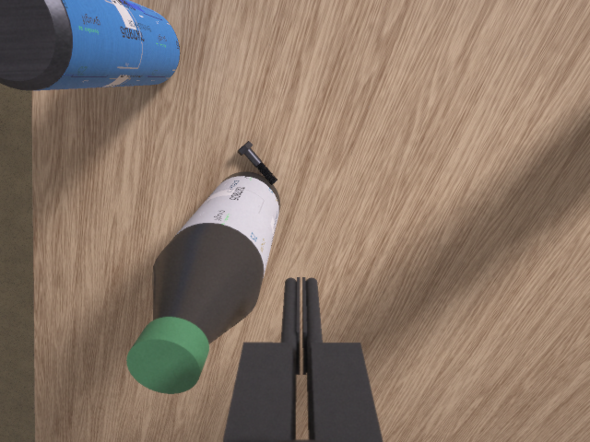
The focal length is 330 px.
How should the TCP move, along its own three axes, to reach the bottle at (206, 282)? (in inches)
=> 1.8 in to the left, 0.0 in up and 0.4 in forward to get there.
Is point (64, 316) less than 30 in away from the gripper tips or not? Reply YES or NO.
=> YES
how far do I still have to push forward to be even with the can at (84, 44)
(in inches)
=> Looks like 1.8 in.
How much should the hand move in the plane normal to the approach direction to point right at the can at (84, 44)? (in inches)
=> 3.9 in to the left and 4.1 in up to line up with the can at (84, 44).
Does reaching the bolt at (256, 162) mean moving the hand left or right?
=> Left, judging by the image.
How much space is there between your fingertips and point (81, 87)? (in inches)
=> The fingertips are 6.3 in from point (81, 87).
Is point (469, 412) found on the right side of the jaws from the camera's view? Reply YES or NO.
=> YES
